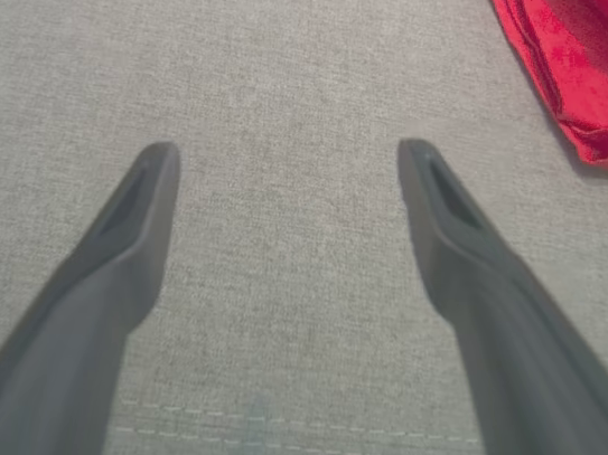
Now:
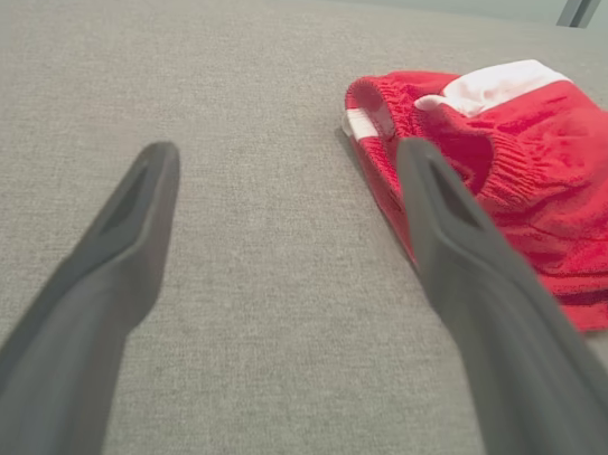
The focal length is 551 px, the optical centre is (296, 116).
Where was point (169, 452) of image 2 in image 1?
[308, 187]
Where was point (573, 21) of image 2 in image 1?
out of view
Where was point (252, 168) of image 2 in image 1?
out of view
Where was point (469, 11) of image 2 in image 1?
out of view
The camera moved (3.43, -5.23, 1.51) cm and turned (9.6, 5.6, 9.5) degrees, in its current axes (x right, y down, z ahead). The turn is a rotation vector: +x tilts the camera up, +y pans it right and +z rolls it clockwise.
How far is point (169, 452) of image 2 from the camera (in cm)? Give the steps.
Match in image 1: (308, 187)
Lens distortion: small
Corrected for the turn = (308, 187) rotated by (-9.6, -5.6, -9.5) degrees = (274, 285)
Parallax in y = 285 - 452 = -167 px
Pixels from centre = 285 - 116 = 169 px
Depth = (focal length * move down - pixels from centre * move ahead) / parallax = (551 * (-5.23) - 169 * 1.51) / (-167) = (-2881.73 - 255.19) / (-167) = -3136.92 / (-167) = 18.8 cm
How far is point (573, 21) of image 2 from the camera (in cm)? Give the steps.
Match in image 1: out of view, so can't triangulate
Depth by eye ≈ 92.4 cm
